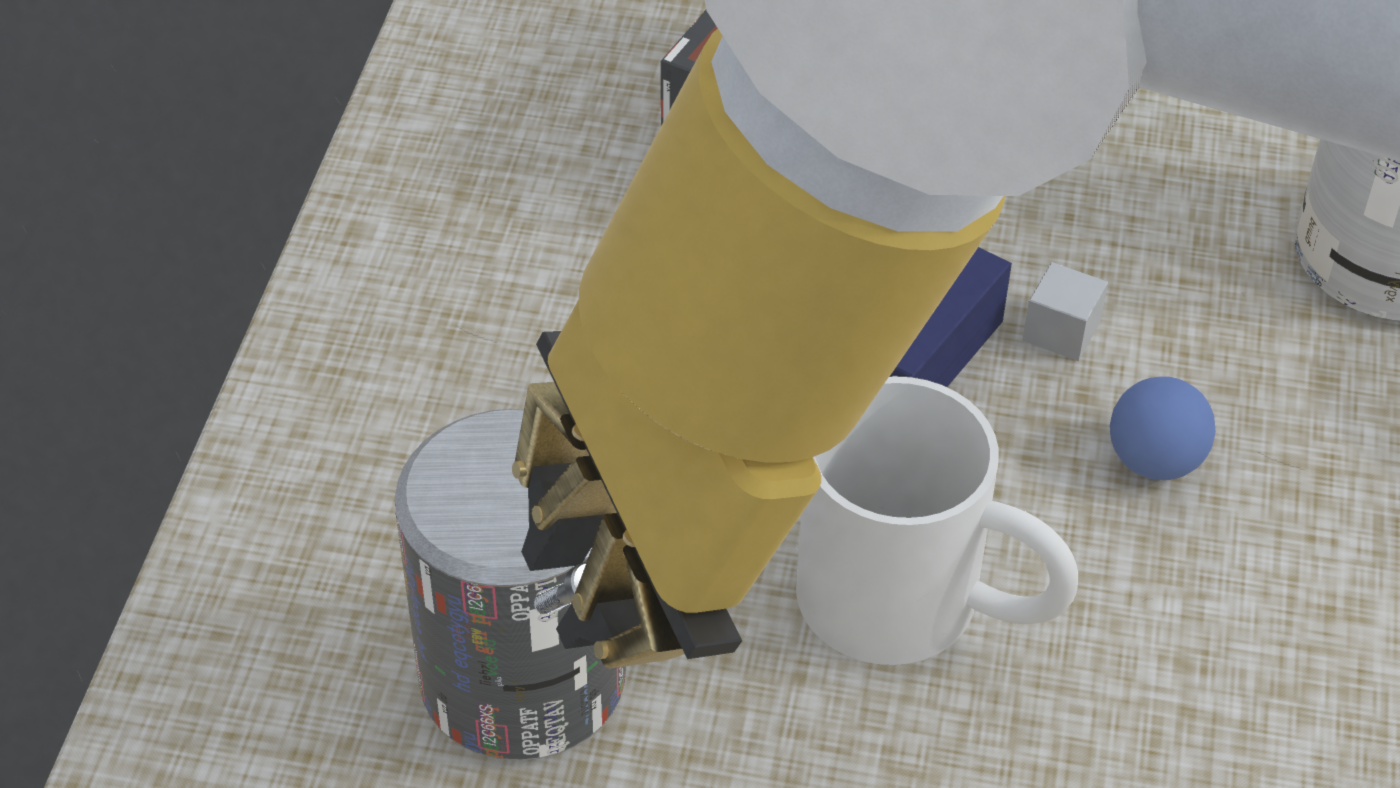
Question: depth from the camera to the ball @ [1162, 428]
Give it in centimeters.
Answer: 90.5 centimeters

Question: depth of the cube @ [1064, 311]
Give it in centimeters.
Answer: 95.9 centimeters

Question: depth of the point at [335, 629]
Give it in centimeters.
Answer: 88.3 centimeters

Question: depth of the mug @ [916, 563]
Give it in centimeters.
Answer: 83.1 centimeters

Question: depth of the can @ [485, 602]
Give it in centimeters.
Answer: 77.3 centimeters

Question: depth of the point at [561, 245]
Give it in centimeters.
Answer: 101.4 centimeters

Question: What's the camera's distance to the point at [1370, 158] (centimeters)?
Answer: 93.4 centimeters

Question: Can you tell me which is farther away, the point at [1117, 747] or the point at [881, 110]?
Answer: the point at [1117, 747]

